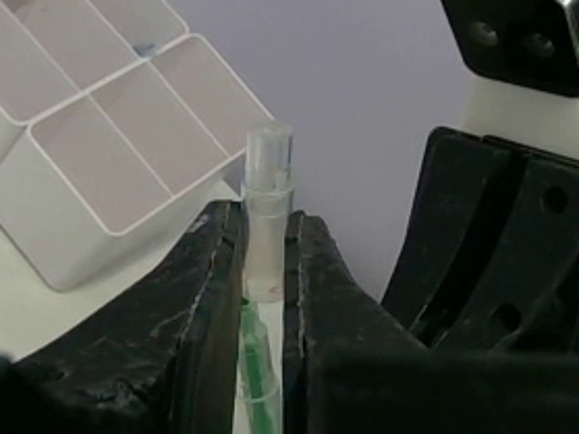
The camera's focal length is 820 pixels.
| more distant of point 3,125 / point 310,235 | Point 3,125 |
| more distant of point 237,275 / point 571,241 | Point 571,241 |
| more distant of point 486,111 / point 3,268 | Point 3,268 |
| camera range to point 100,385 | 72 mm |
